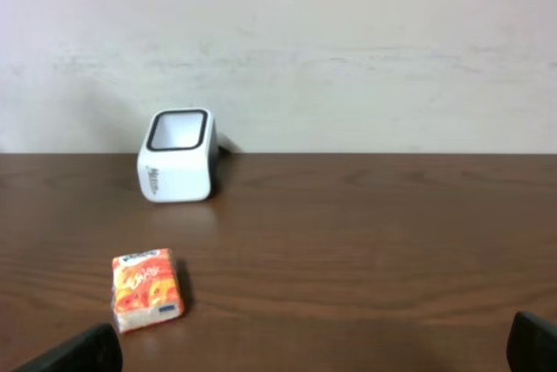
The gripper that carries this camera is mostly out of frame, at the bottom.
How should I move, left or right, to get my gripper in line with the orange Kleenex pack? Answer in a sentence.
To grasp the orange Kleenex pack, the jaws have to slide left.
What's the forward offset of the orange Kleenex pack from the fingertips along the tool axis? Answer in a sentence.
Moving straight along its axis, the tool tip reaches the level of the orange Kleenex pack after 7.4 inches.
